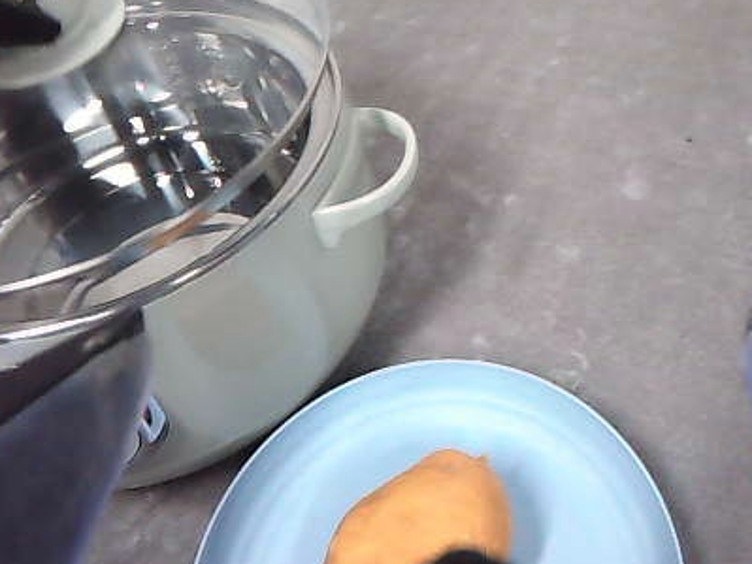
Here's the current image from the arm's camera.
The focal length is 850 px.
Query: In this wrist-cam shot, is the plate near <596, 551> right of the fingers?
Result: Yes.
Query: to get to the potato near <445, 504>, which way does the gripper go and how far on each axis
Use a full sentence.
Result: Measured from the fingertips in the gripper frame, the potato near <445, 504> lies 0 centimeters left, 17 centimeters down and 14 centimeters forward.
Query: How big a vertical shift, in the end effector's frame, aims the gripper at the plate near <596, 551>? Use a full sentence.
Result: In the gripper frame, the vertical correction needed to align with the plate near <596, 551> is 21 centimeters down.
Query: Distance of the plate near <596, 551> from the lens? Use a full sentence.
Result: From the lens, the plate near <596, 551> is about 36 centimeters away.
